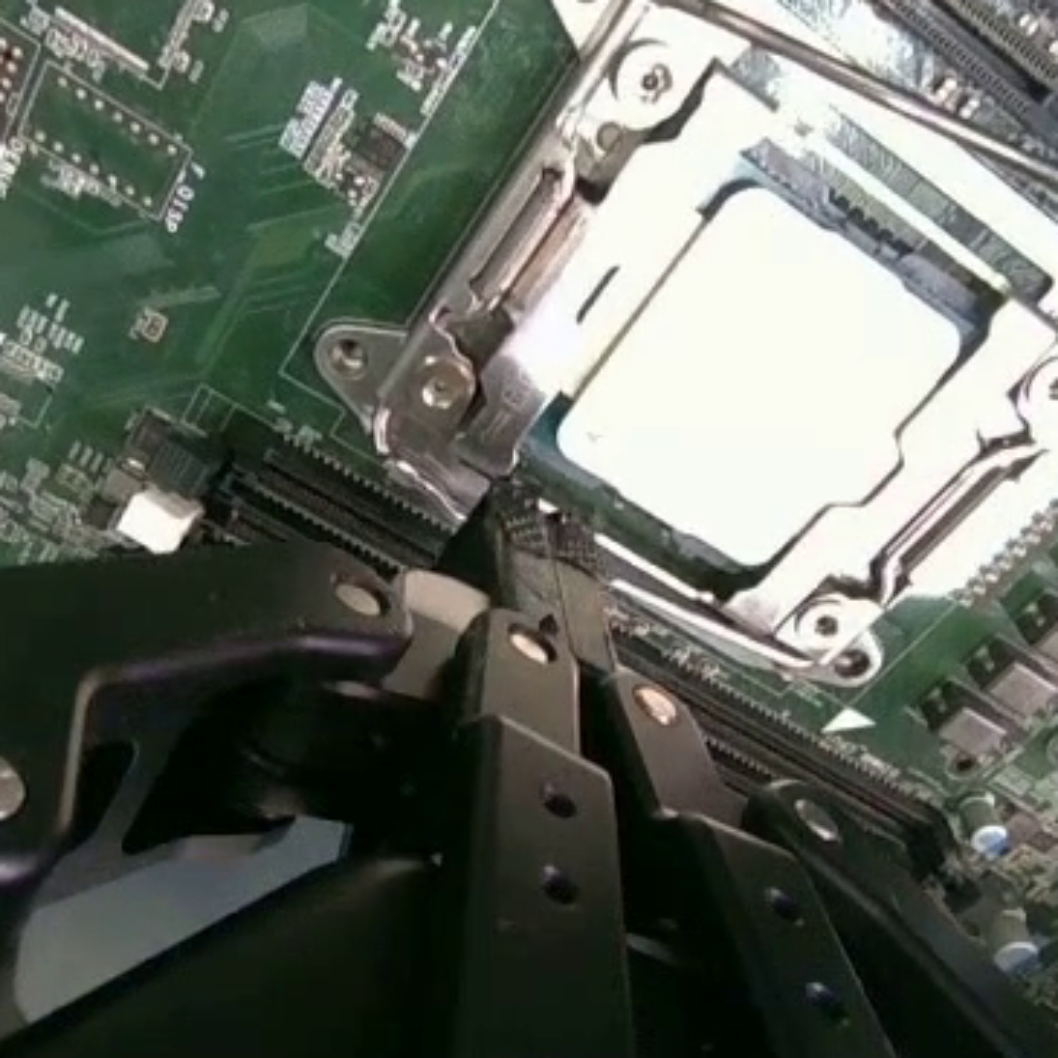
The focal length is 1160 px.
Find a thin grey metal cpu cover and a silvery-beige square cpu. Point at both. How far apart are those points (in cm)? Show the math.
Thin grey metal cpu cover: at (1027, 346), depth: about 14.9 cm
Silvery-beige square cpu: at (775, 375), depth: about 15.1 cm
Difference across the image: about 3.3 cm
Depth difference = 15.1 - 14.9 = 0.2 cm
Total distance = sqrt(difference across the image^2 + depth difference^2) = sqrt(3.3^2 + 0.2^2) = 3.3 cm
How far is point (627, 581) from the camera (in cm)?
17.7
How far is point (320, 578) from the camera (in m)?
0.11
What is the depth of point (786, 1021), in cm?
7.9
